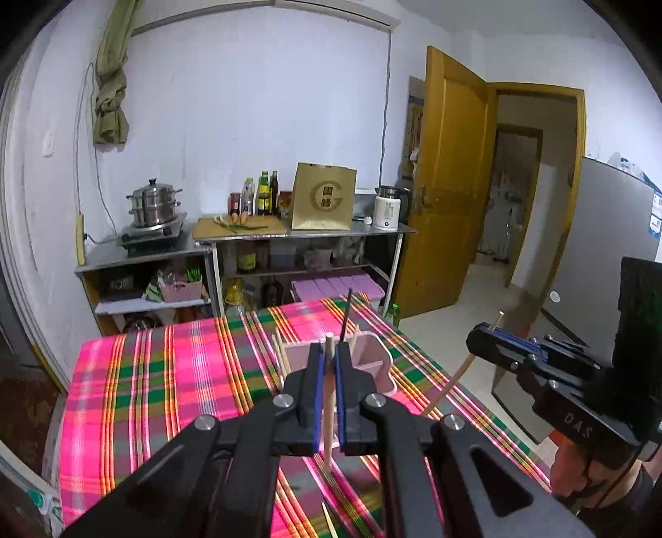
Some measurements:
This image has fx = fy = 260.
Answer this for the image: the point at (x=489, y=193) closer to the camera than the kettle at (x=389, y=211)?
no
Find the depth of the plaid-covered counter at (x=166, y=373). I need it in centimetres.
40.3 centimetres
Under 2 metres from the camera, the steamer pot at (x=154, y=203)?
yes
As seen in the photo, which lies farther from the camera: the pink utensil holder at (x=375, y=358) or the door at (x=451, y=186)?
the door
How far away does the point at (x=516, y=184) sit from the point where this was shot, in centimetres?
283.3 centimetres
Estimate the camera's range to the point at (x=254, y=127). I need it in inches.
48.6 inches
